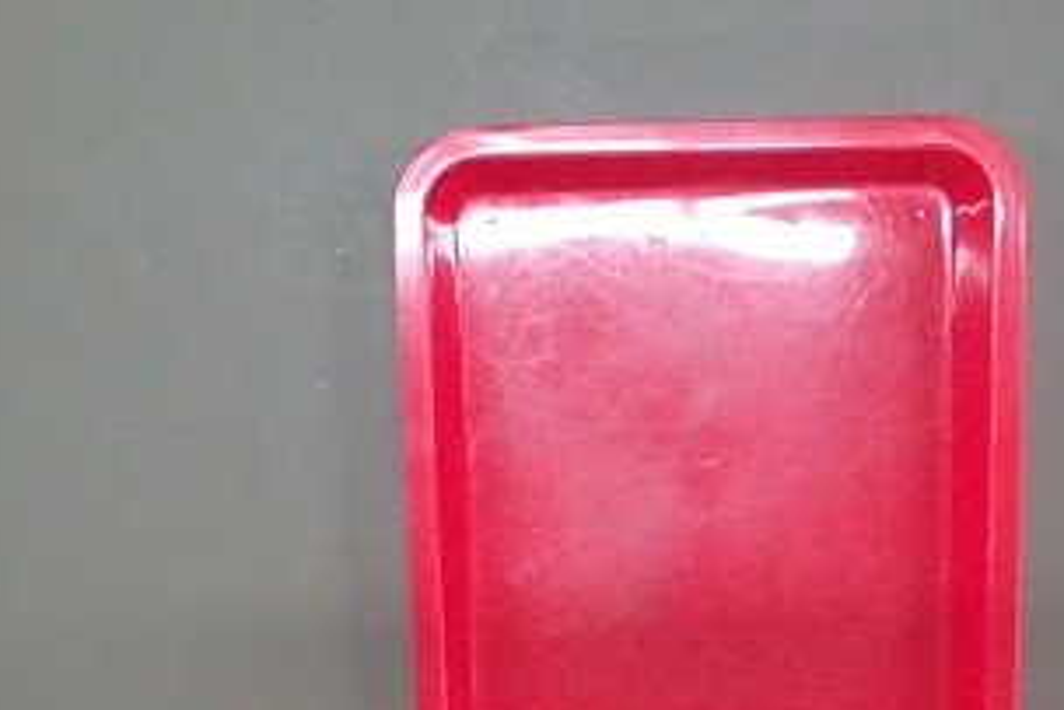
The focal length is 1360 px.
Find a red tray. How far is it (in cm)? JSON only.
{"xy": [715, 355], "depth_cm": 59.9}
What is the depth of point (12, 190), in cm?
59.2
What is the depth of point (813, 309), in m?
0.59
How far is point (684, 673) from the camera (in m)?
0.62
